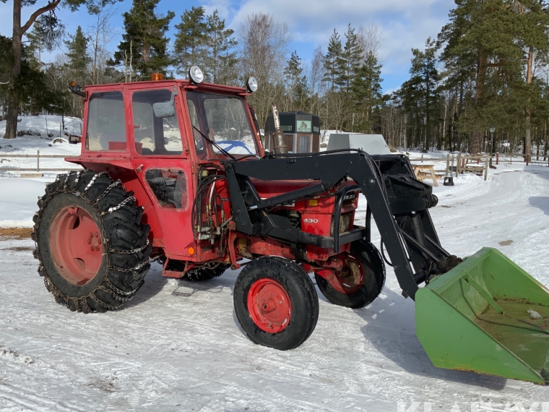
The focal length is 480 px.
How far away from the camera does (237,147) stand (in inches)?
195

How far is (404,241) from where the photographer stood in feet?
12.4

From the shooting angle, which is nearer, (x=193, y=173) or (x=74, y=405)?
(x=74, y=405)

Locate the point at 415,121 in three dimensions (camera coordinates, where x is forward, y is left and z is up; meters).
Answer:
(60.77, -17.91, 10.78)

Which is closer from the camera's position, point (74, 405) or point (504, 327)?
point (74, 405)

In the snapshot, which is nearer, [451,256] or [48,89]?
[451,256]

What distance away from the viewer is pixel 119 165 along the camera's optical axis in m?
4.83

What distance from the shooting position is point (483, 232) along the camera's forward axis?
956 centimetres

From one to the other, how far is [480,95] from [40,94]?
29599mm

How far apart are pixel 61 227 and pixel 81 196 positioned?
29.3 inches

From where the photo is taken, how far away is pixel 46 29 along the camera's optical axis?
28294 mm

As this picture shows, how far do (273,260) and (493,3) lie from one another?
3243 centimetres

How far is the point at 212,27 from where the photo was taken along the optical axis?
3883 cm

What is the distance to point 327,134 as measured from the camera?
151ft

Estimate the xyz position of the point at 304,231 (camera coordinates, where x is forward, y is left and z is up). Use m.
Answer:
(4.27, -0.27, -0.23)

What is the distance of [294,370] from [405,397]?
0.84 metres

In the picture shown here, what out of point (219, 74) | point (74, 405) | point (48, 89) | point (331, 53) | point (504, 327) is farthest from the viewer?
point (331, 53)

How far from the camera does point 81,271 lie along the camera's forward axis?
5204mm

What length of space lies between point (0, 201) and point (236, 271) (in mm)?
8613

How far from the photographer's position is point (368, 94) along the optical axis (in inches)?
1883

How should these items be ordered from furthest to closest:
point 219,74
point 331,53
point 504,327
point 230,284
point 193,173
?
point 331,53 → point 219,74 → point 230,284 → point 193,173 → point 504,327

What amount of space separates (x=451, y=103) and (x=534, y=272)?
60.9 m

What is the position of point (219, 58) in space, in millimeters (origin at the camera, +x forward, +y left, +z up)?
(37222, 4260, 11526)
